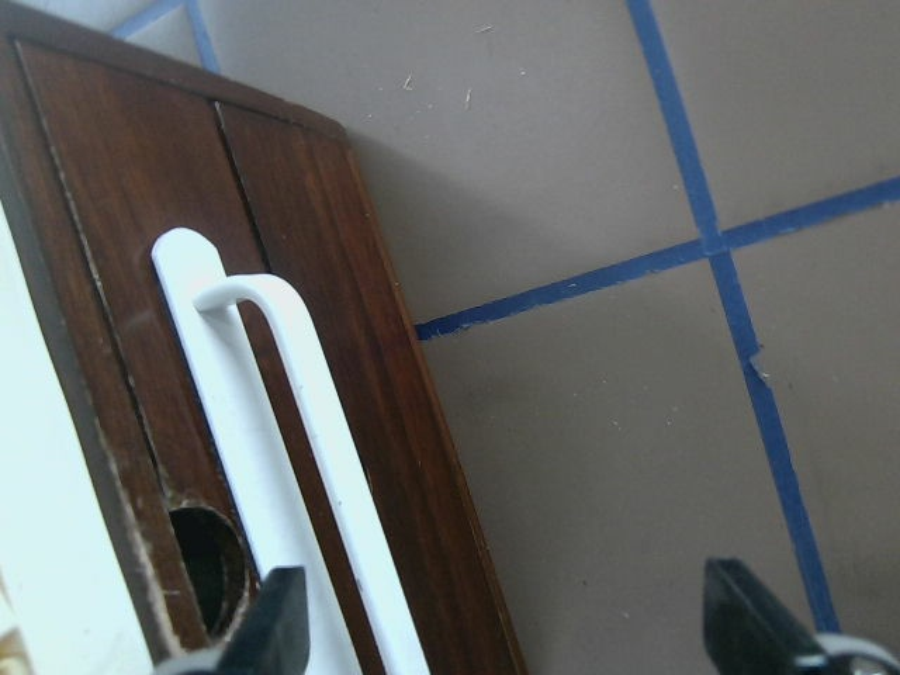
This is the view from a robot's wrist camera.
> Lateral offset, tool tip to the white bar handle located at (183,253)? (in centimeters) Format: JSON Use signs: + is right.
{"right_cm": -9.8}
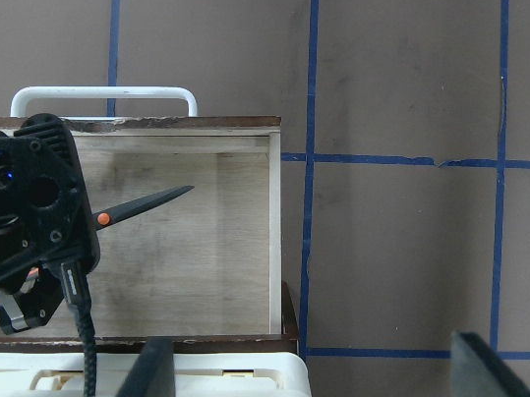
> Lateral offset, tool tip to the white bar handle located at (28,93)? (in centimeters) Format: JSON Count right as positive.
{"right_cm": -23.8}
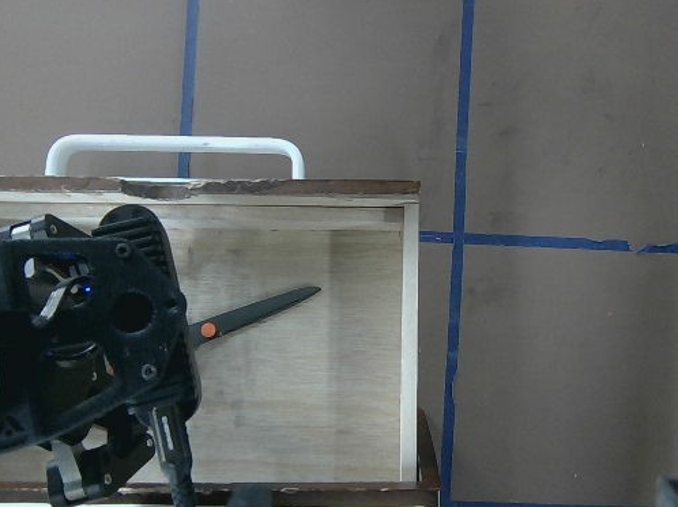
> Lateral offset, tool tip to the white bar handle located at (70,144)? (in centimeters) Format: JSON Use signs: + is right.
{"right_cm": -23.9}
